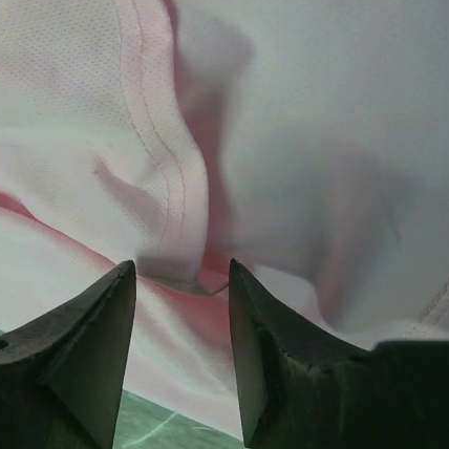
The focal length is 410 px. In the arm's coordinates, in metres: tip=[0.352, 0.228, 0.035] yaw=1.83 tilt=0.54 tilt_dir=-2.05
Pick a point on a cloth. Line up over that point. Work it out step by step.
Cloth: pixel (314, 127)
Spot straight below the gripper: (189, 260)
Error right in the image ≈ 0.037 m
Error up in the image ≈ 0.052 m
Image right, in the arm's axes = (cos(yaw), sin(yaw)) = (cos(1.83), sin(1.83)) = (-0.256, 0.967)
Image up, in the arm's axes = (-sin(yaw), cos(yaw)) = (-0.967, -0.256)
Move = error right * image right + error up * image up = 0.037 * (-0.256, 0.967) + 0.052 * (-0.967, -0.256) = (-0.060, 0.022) m
New position = tip + move = (0.352, 0.228) + (-0.060, 0.022) = (0.292, 0.250) m
Length of the move = sqrt((-0.060)^2 + 0.022^2) = 0.064 m
Already lined up (within 0.02 m)? 0.064 >= 0.02, so no
